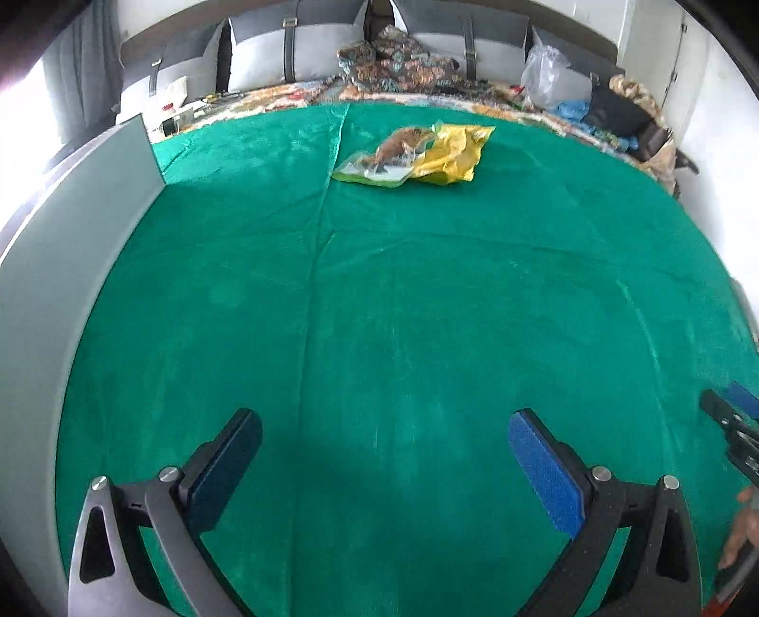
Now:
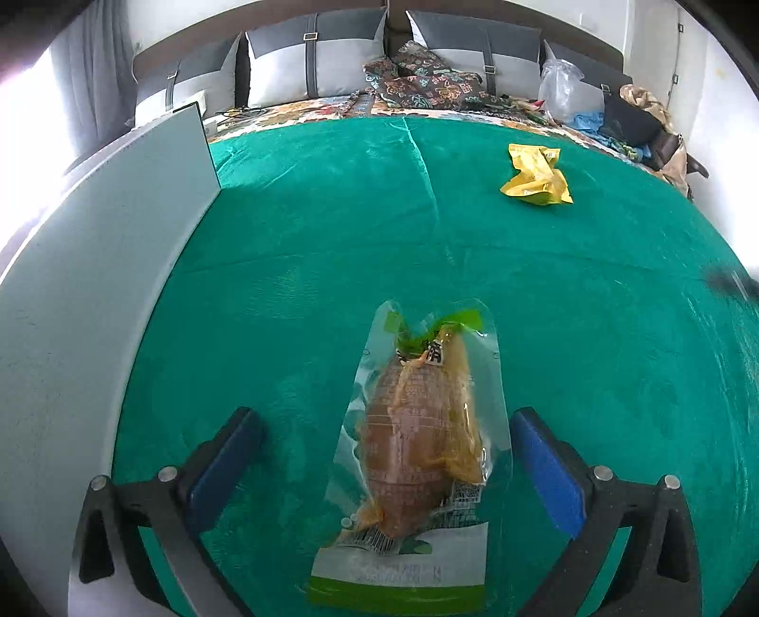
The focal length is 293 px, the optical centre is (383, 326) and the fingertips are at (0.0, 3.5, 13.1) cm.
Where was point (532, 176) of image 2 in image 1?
[443, 156]
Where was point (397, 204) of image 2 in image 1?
[294, 192]
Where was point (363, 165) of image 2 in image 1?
[282, 156]
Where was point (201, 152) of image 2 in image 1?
[144, 157]
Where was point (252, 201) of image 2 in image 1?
[183, 198]
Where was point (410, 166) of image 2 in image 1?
[324, 154]
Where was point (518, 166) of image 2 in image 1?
[437, 147]
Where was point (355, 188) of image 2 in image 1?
[268, 179]
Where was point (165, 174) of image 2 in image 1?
[109, 184]
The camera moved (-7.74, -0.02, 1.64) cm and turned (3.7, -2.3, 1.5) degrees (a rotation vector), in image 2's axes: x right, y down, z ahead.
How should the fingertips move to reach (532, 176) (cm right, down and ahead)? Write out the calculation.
Same point in image 1: (443, 156)
Lens distortion: too large to triangulate
Depth ≈ 20.6 cm
Right of the camera ≈ 13.0 cm
Down from the camera ≈ -13.0 cm
Offset = (right, down, depth) - fingertips = (13.0, -13.0, 20.6) - (0.0, 3.5, 13.1) = (13.0, -16.5, 7.5) cm
Would the fingertips close on that exact spot? no
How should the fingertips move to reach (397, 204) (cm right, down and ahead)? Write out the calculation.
Same point in image 1: (294, 192)
Lens distortion: too large to triangulate
Depth ≈ 20.3 cm
Right of the camera ≈ 1.0 cm
Down from the camera ≈ -9.0 cm
Offset = (right, down, depth) - fingertips = (1.0, -9.0, 20.3) - (0.0, 3.5, 13.1) = (1.0, -12.5, 7.2) cm
Would the fingertips close on that exact spot? no
